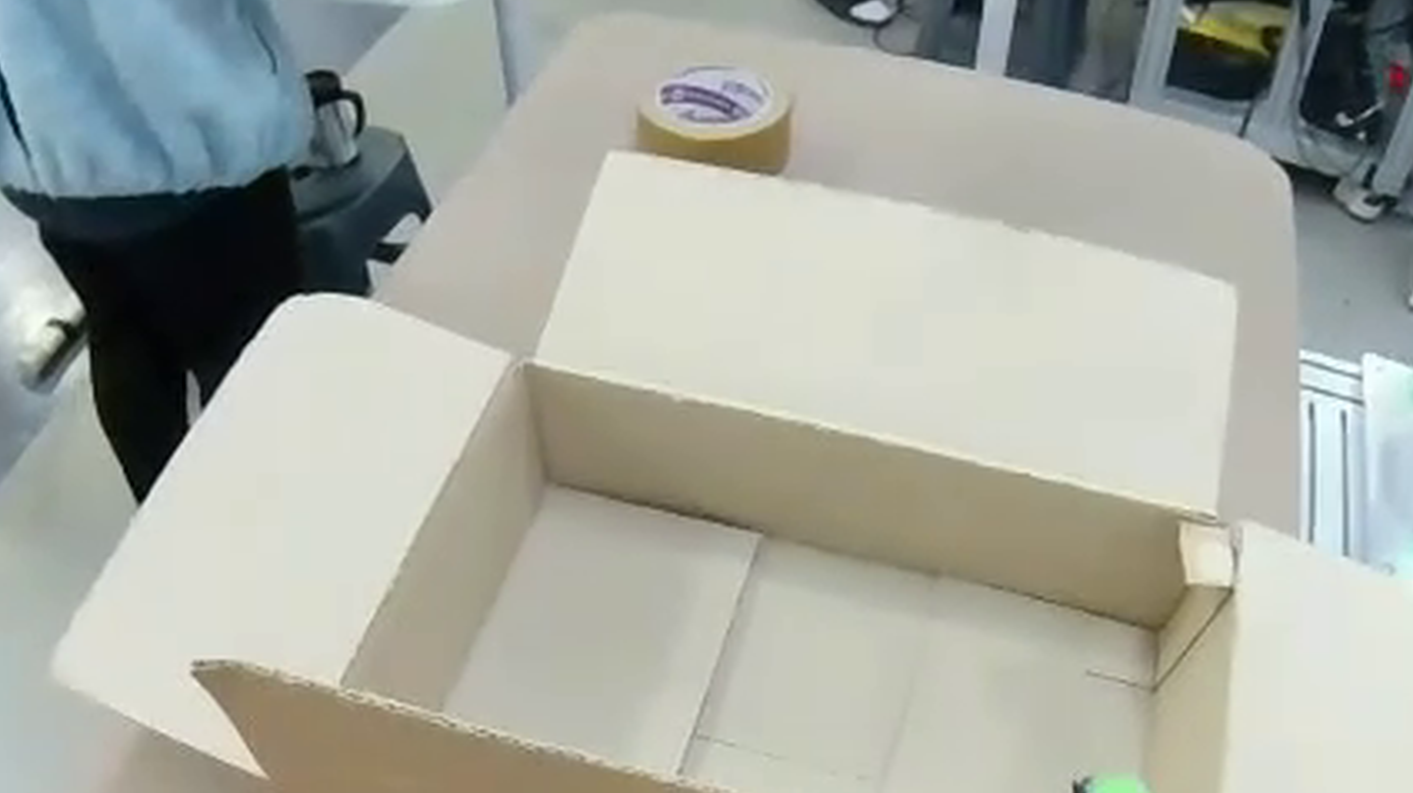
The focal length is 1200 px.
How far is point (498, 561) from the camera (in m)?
0.607
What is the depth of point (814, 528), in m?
0.624
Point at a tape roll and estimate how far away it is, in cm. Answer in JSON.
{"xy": [711, 114], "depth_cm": 79.0}
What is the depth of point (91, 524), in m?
1.630
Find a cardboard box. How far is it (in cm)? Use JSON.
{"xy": [718, 631], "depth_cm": 60.6}
